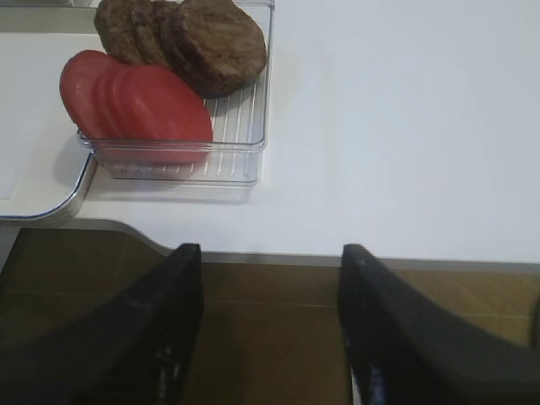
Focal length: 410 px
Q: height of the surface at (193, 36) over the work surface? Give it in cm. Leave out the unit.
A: 6.1
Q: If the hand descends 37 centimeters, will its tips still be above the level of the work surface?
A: No.
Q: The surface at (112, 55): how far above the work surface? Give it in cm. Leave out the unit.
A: 5.5
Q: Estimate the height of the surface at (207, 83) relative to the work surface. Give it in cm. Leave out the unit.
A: 3.0
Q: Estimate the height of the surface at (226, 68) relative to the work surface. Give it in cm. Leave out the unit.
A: 4.2
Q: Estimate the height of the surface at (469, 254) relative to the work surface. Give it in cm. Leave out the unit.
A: 0.0
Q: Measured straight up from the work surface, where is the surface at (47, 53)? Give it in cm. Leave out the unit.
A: 0.0
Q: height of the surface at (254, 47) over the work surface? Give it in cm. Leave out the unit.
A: 3.4
